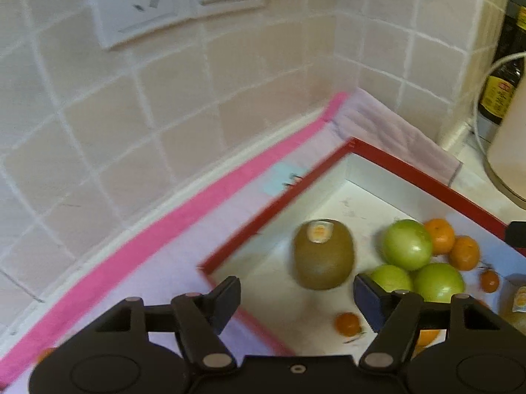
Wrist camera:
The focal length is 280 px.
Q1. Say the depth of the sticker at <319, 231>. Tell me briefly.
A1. The distance between the lens and the sticker at <319, 231> is 241 mm.

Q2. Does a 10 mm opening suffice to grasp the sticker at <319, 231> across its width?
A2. No.

